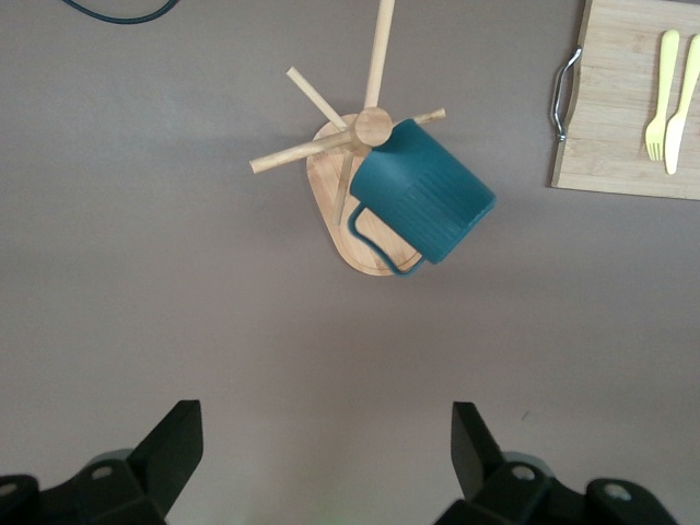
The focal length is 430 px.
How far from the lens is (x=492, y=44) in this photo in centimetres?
53.8

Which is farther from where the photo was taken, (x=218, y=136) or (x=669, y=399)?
(x=669, y=399)

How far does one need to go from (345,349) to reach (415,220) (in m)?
0.34

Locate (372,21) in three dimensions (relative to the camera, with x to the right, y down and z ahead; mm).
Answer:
(23, -304, 521)

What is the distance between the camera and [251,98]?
0.53 m

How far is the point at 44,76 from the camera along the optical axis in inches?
19.80

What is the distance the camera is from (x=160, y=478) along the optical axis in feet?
0.39

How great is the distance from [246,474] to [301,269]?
34.1cm

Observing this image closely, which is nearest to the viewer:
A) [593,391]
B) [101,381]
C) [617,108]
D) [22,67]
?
[22,67]

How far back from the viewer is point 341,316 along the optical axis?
0.61 m

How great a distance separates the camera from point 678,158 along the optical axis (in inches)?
22.75

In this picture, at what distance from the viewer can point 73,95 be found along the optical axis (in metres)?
0.51

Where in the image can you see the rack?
(348, 237)

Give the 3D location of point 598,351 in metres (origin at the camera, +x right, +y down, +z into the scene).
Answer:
(0.384, 0.132, 0.659)

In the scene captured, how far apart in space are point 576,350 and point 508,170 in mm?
305

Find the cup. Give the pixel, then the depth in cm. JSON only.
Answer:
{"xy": [426, 190], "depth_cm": 31.2}

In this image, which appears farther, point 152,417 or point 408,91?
point 152,417

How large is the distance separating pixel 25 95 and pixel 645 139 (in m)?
0.79

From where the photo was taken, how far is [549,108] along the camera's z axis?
0.56 metres
